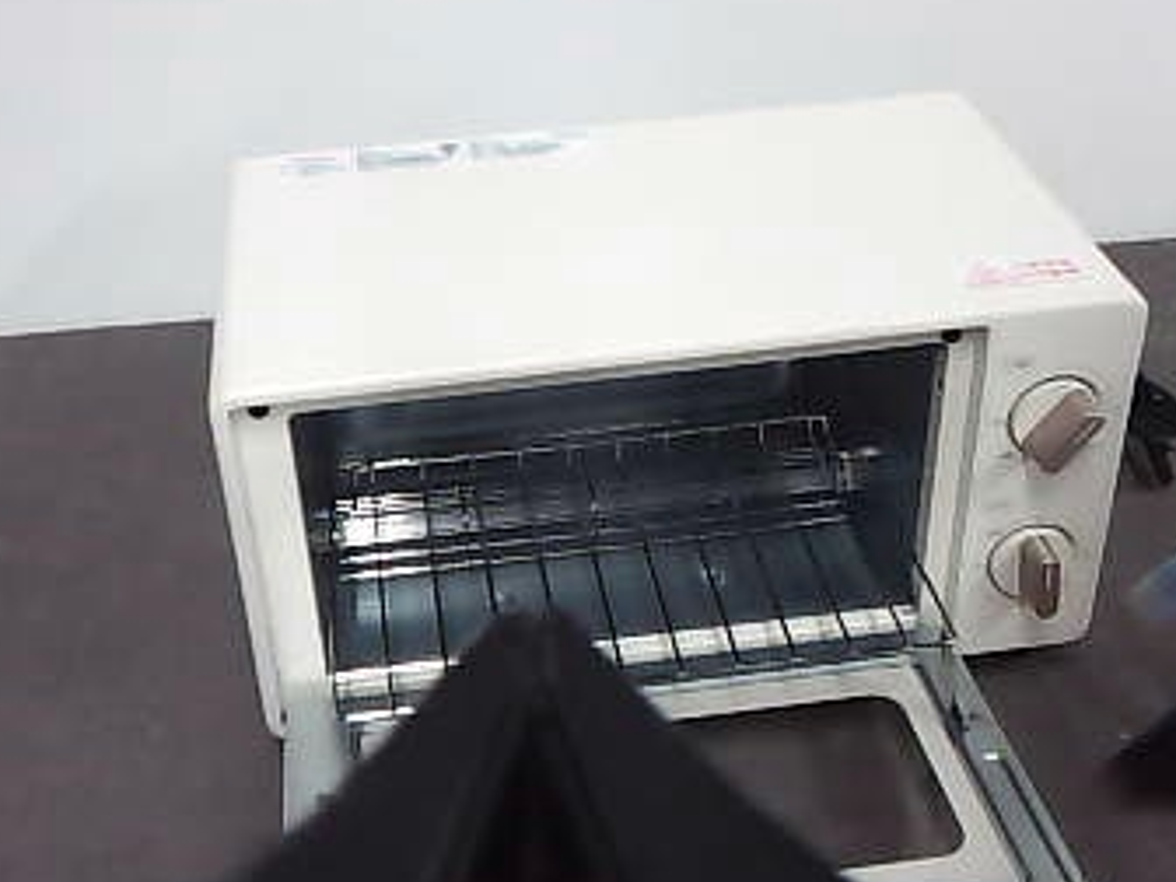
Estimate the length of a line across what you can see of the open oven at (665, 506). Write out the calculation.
Real size ≈ 36.4 cm
Edge pixels: (221, 475), (1108, 537)
Apparent size = √((1108 − 221)² + (537 − 475)²) = 889 px
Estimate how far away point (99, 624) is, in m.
0.78
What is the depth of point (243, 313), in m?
0.62
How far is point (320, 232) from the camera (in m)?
0.68
